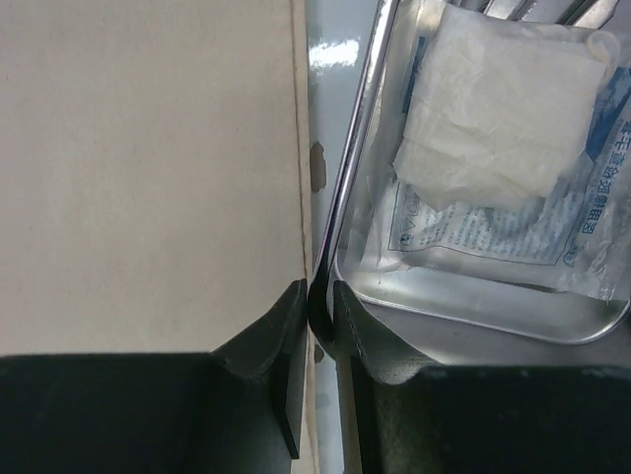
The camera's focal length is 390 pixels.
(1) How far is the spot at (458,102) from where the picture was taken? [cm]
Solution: 13.4
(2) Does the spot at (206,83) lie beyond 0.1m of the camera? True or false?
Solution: true
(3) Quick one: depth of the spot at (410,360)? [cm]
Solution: 7.6
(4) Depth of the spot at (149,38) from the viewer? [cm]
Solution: 14.5
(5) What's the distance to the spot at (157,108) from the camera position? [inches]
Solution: 6.1
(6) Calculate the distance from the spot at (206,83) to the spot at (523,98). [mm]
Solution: 118
